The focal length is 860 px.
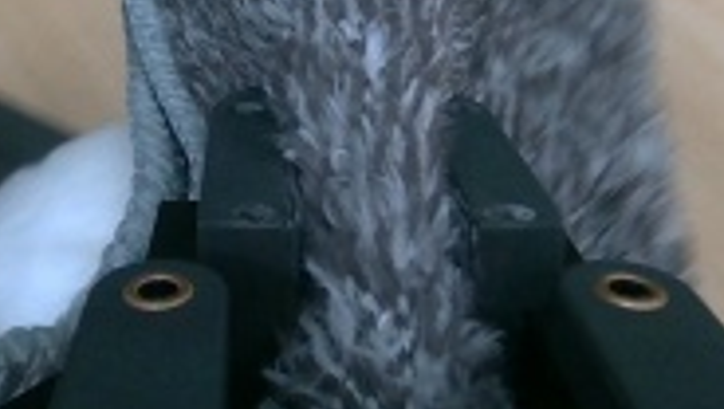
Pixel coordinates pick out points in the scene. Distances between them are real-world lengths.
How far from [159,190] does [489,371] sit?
0.043 meters

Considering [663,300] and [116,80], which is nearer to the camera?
[663,300]

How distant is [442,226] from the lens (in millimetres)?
82

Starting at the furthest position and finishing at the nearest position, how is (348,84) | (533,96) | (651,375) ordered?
(533,96)
(348,84)
(651,375)

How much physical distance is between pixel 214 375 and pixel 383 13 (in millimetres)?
44

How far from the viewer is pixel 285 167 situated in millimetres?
84

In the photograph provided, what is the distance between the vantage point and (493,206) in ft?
0.263

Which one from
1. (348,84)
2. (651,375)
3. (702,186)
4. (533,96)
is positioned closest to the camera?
(651,375)

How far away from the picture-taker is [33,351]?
85 millimetres

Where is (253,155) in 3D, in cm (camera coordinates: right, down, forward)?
(-1.1, -0.5, 8.5)

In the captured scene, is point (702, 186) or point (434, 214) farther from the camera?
point (702, 186)

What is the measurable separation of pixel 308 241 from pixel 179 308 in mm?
17

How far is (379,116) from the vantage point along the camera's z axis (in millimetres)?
85

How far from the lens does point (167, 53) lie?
98 millimetres

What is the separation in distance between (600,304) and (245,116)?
0.132 feet

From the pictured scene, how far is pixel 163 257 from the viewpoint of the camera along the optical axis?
81 mm

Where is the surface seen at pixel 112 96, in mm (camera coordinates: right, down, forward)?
(-78, -34, 258)

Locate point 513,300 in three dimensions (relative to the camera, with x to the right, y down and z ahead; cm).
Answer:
(1.3, 0.8, 8.0)

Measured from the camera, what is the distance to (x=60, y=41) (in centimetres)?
26.5

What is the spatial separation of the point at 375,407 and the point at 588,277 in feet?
0.071

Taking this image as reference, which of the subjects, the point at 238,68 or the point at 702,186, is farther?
the point at 702,186

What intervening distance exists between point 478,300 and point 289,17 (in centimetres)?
3.5

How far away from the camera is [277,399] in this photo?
77 mm
